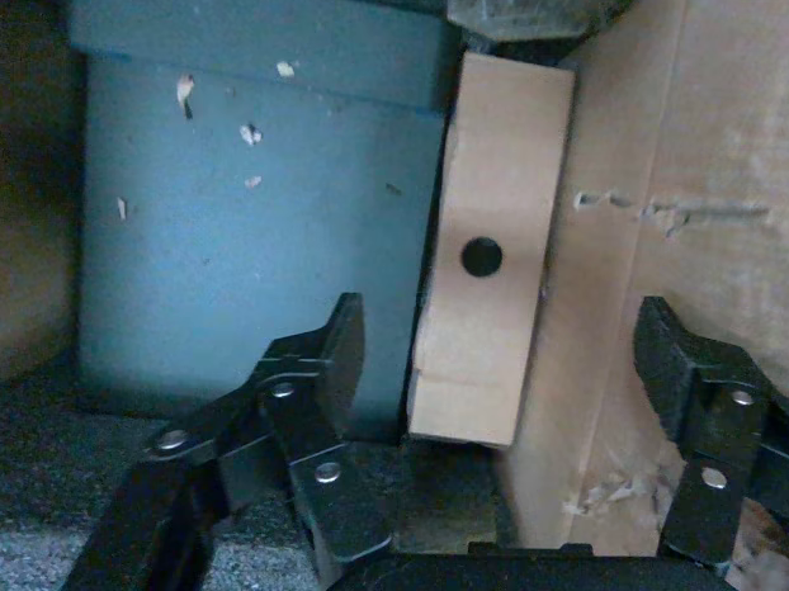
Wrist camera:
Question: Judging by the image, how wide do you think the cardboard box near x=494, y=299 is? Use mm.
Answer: ~49 millimeters

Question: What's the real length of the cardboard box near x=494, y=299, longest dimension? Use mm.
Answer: ~171 millimeters

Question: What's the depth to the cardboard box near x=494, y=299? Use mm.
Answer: ~249 millimeters

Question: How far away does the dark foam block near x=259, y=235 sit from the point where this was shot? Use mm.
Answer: ~278 millimeters

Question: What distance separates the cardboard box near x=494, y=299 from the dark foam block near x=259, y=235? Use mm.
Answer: ~125 millimeters

